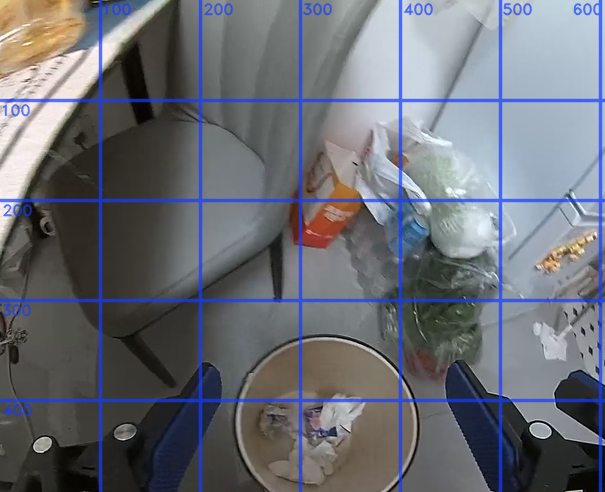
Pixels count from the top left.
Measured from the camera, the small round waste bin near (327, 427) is 21 inches away.
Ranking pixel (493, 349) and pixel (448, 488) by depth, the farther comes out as pixel (493, 349).
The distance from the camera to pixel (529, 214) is 24 inches.
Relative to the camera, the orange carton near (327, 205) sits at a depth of 35 inches.
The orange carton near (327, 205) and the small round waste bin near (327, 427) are 22 inches apart.
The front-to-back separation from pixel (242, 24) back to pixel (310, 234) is 19 inches.
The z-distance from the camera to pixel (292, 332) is 34 inches.
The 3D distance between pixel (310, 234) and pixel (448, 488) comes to 34 inches.
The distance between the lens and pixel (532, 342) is 38 inches.
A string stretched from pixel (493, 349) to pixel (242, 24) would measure 45 inches.
